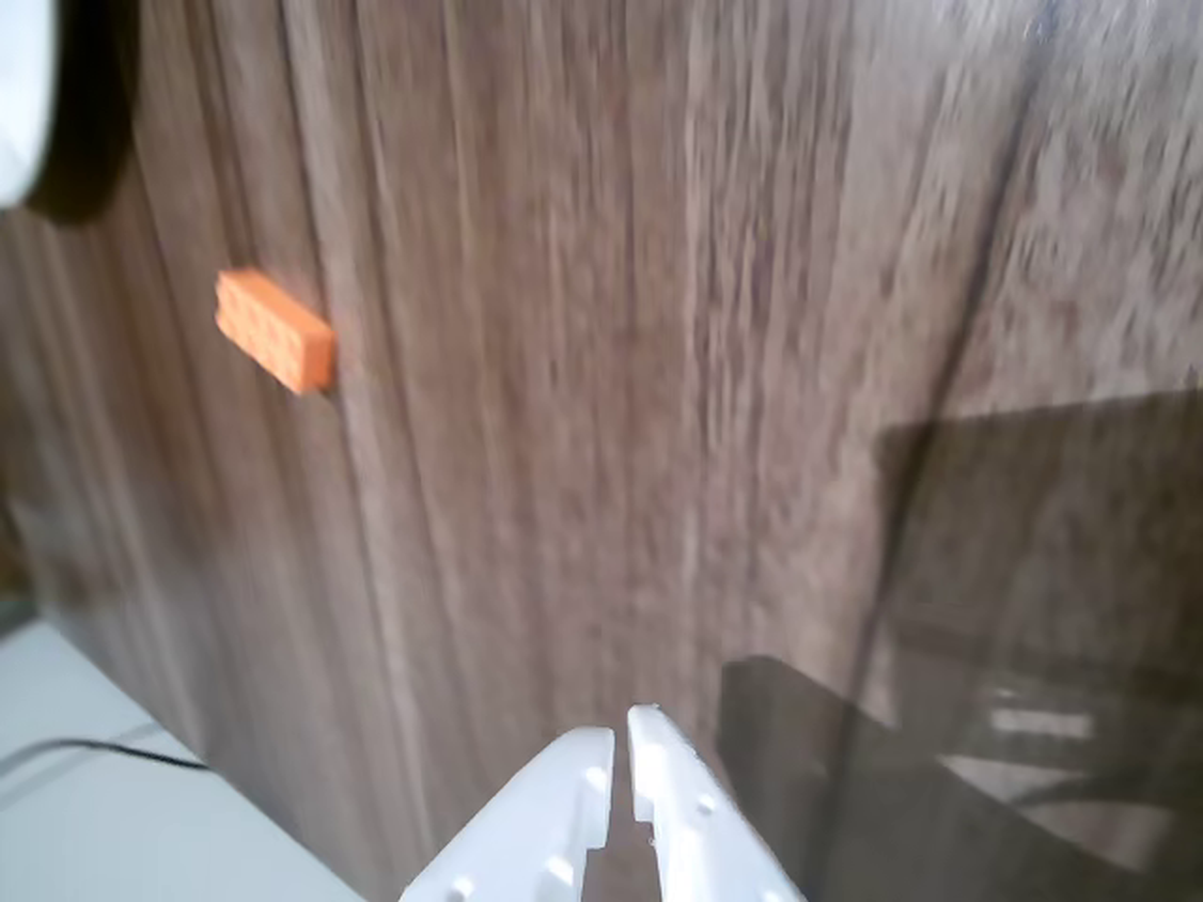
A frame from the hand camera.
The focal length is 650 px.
### gripper aperture needed for the lego block in cm?
About 2.0 cm across.

### Estimate depth: the lego block. (Unit: cm)
It's roughly 16.9 cm from the lens.

### Give the true size of the lego block along its longest axis. (Unit: cm)
Around 4.1 cm, longest side.

